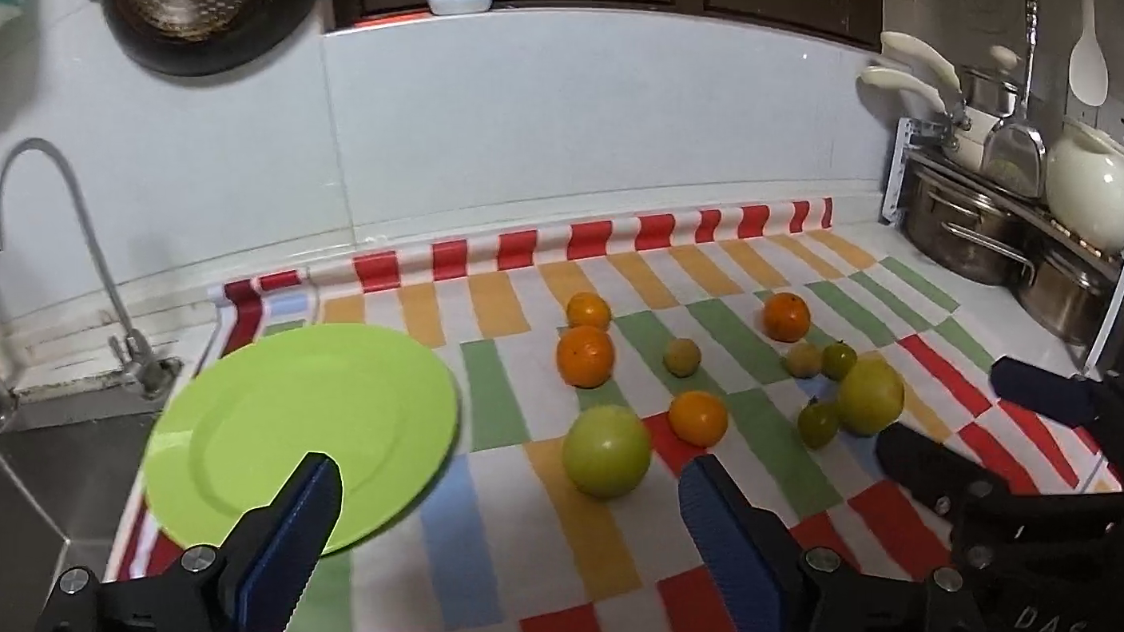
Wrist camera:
If a visual-servo error is the orange at (584, 351)'s pixel position minus the big yellow-green fruit at (872, 391)'s, does the x part of that error point left or right?
Answer: Left
Using only one horizontal arrow key, which one, left or right, walks a crosshair from the big green fruit at (605, 456) onto the big yellow-green fruit at (872, 391)?
Answer: Right
